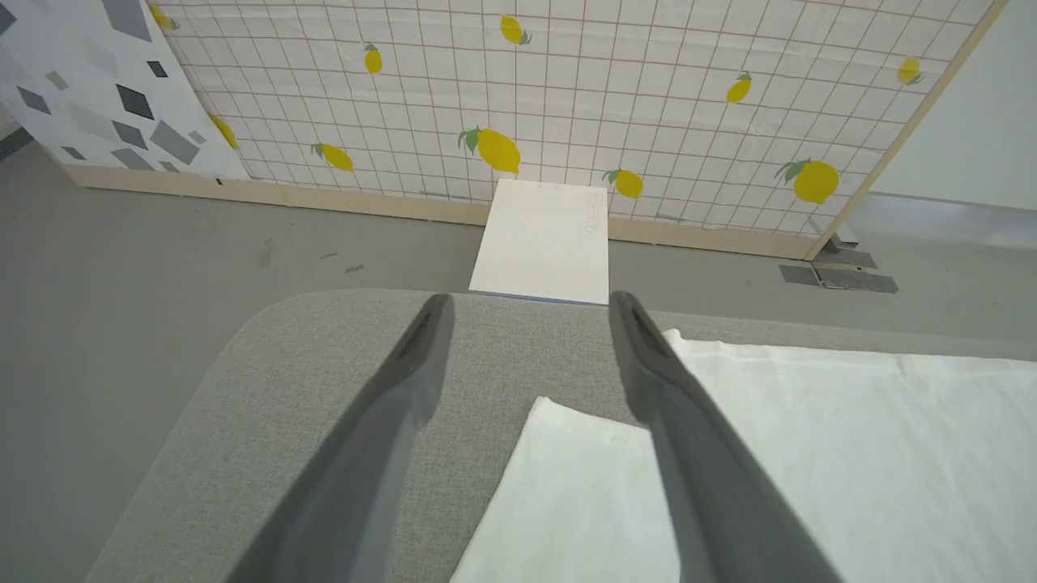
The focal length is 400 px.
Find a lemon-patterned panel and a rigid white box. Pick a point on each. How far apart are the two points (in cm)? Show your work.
Lemon-patterned panel: at (566, 97), depth ≈ 67.4 cm
Rigid white box: at (547, 243), depth ≈ 70.0 cm
Offset across the image ≈ 24.6 cm
Depth offset = 70.0 − 67.4 = 2.6 cm
Straight-line distance = √(offset across the image² + depth offset²) = √(24.6² + 2.6²) = 24.7 cm
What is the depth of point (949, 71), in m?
0.55
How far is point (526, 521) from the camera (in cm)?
23.1
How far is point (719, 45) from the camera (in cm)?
58.2
